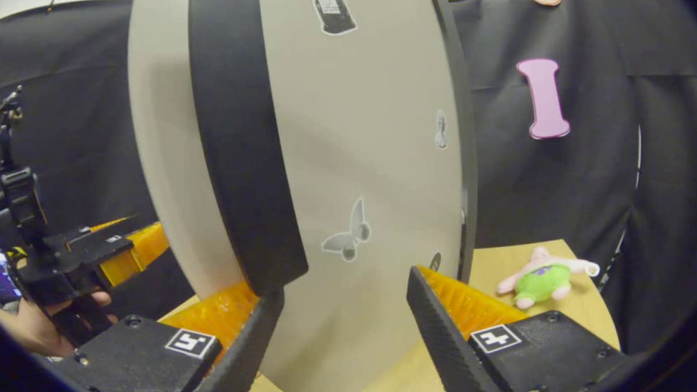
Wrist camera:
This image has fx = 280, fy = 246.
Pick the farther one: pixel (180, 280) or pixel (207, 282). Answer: Pixel (180, 280)
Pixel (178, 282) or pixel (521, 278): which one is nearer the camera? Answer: Pixel (521, 278)
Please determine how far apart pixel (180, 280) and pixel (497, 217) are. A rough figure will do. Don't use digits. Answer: One hundred sixteen centimetres
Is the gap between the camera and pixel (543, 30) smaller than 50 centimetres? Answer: No
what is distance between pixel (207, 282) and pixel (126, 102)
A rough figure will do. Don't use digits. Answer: Eighty-two centimetres
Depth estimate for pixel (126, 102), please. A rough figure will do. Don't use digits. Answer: Fifty-six centimetres
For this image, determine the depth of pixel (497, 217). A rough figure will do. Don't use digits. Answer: Ninety-one centimetres
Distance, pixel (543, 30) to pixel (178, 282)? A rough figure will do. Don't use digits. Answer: One hundred sixty-six centimetres
